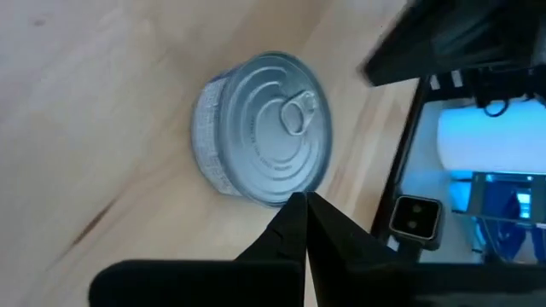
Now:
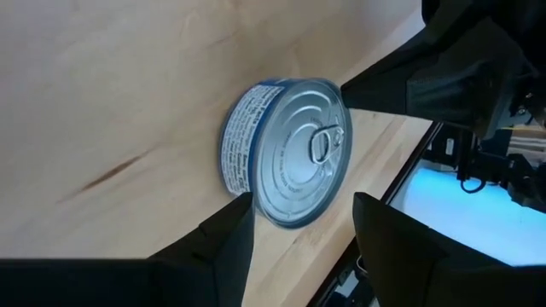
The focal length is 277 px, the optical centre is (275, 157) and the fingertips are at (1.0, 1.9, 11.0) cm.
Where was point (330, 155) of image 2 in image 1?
[308, 121]
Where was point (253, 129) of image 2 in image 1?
[211, 128]
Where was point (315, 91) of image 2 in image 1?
[265, 67]
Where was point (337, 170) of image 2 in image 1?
[323, 131]
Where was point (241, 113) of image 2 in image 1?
[199, 118]
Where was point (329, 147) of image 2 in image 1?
[304, 114]
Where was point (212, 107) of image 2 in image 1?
[173, 126]
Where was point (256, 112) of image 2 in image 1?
[210, 112]
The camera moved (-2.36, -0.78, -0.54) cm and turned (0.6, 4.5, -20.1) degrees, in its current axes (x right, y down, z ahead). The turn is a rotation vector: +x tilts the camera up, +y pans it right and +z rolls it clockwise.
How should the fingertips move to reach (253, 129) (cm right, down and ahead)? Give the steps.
Match in image 1: (211, 128)
Lens distortion: small
With the camera's turn undone = (211, 128) rotated by (-0.6, -4.5, 20.1) degrees = (202, 106)
Parallax in x = 202 − 253 = -51 px
Pixels from centre = 202 − 275 = -73 px
Depth = (focal length × move right − pixels from centre × move ahead) / parallax = (277 × (-2.36) − (-73) × (-0.54)) / (-51) = (-653.72 − 39.42) / (-51) = -693.14 / (-51) = 13.6 cm
Right of the camera = (x − centre x) × depth / focal length = (253 − 275) × 13.6 / 277 = -1.1 cm
Down from the camera = (y − centre y) × depth / focal length = (129 − 157) × 13.6 / 277 = -1.4 cm
From the fingertips = (right, down, depth) − fingertips = (-1.1, -1.4, 13.6) − (1.0, 1.9, 11.0) = (-2.1, -3.3, 2.6) cm
Is that point where the fingertips would close? no
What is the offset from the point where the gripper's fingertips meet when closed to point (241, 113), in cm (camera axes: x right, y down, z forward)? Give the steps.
Match in image 1: (199, 118)
Lens distortion: small
With the camera's turn undone = (199, 118) rotated by (-0.6, -4.5, 20.1) degrees = (194, 92)
Parallax in x = 194 − 241 = -47 px
Pixels from centre = 194 − 275 = -81 px
Depth = (focal length × move right − pixels from centre × move ahead) / parallax = (277 × (-2.36) − (-81) × (-0.54)) / (-47) = (-653.72 − 43.74) / (-47) = -697.46 / (-47) = 14.8 cm
Right of the camera = (x − centre x) × depth / focal length = (241 − 275) × 14.8 / 277 = -1.8 cm
Down from the camera = (y − centre y) × depth / focal length = (113 − 157) × 14.8 / 277 = -2.4 cm
From the fingertips = (right, down, depth) − fingertips = (-1.8, -2.4, 14.8) − (1.0, 1.9, 11.0) = (-2.8, -4.3, 3.8) cm
Is that point where the fingertips would close? no
